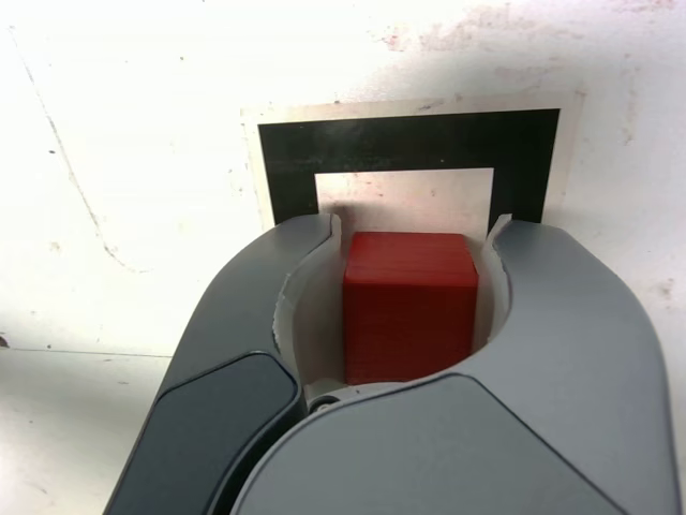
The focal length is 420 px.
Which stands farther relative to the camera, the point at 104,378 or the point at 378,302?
the point at 104,378

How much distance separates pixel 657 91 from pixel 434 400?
121 millimetres

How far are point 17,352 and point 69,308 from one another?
5.5 centimetres

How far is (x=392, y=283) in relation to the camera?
0.12 meters

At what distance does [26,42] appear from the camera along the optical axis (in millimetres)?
139

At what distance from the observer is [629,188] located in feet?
0.45

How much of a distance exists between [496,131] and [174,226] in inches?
4.92

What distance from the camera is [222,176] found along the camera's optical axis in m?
0.15

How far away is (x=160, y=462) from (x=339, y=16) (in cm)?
12.2

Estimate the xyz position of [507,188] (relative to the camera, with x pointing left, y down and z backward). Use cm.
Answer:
(-5.7, -2.4, -14.1)

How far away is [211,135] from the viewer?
0.481 feet

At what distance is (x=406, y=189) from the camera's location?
5.77 inches

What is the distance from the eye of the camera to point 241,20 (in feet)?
0.42

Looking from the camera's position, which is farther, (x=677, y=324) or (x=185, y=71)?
(x=677, y=324)

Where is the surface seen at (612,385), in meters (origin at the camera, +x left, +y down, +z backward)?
(-0.040, 0.019, -0.061)

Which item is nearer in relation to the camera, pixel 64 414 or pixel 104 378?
pixel 104 378

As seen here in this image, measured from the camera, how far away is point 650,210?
138 millimetres

